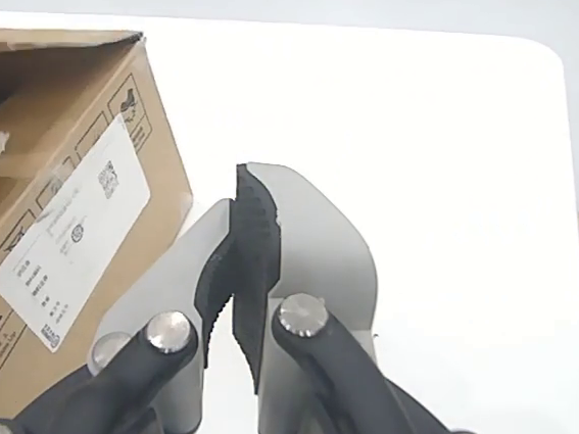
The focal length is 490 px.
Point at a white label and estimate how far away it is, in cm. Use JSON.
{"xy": [49, 276], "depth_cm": 26.9}
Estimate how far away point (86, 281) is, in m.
0.300
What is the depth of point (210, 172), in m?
0.456
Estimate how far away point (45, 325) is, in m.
0.274
